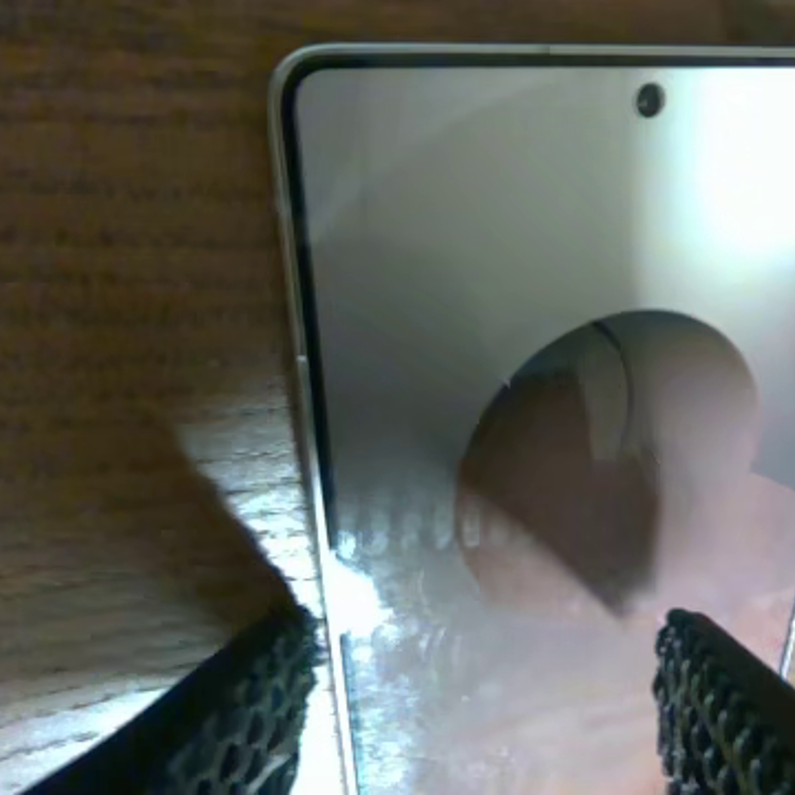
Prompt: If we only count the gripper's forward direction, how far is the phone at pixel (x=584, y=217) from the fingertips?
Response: Along where the gripper points, the separation between its tips and the phone at pixel (x=584, y=217) is 0.008 meters.

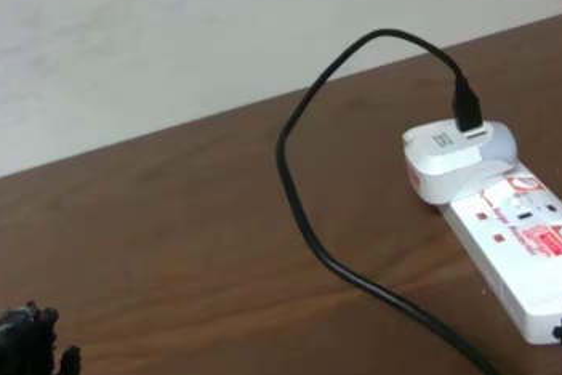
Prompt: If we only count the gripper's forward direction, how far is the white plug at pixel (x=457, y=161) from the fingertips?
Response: Along where the gripper points, the separation between its tips and the white plug at pixel (x=457, y=161) is 0.232 meters.

